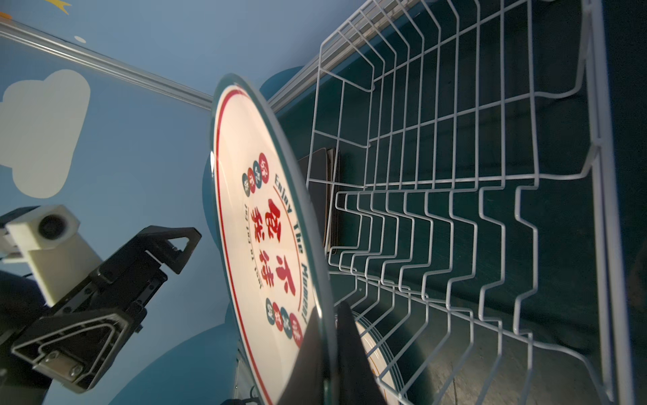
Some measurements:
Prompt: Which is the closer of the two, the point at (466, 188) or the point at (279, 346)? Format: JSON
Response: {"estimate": "point at (279, 346)"}

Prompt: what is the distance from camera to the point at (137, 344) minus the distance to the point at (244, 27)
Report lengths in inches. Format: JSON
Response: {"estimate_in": 6.8}

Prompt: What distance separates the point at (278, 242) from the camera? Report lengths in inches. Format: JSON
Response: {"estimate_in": 5.3}

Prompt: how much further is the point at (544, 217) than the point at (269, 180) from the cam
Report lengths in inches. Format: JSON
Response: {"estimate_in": 3.8}

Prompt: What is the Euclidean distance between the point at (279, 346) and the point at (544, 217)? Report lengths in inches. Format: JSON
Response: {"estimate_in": 10.6}

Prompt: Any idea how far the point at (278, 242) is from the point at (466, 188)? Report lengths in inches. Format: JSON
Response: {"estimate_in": 10.0}

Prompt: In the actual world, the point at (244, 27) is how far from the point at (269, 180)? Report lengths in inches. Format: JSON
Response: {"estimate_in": 19.4}

